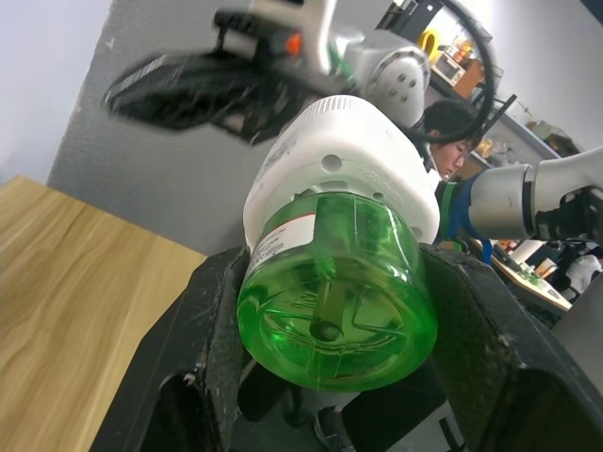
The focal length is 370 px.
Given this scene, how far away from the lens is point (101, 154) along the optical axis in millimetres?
651

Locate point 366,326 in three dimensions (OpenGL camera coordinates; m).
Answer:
(0.014, -0.022, -0.080)

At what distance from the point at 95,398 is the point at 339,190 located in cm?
30.4

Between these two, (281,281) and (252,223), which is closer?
(281,281)

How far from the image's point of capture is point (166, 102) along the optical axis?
0.157 meters

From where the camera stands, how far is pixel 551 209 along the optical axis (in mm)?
271

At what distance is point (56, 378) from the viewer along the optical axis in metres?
0.295

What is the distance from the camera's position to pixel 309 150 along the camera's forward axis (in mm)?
99

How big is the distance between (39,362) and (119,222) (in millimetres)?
224

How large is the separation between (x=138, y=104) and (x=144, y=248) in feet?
1.189

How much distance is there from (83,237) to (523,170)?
18.06 inches

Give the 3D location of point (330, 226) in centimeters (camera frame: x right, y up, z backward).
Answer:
(0.7, -0.1, -8.0)

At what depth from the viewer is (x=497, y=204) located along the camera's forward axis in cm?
29.8

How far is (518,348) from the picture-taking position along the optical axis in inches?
2.31

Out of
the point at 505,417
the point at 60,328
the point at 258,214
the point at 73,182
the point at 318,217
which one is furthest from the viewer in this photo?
the point at 73,182

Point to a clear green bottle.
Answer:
(334, 306)

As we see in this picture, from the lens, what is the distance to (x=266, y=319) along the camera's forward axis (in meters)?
0.081

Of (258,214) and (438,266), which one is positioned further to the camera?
(258,214)
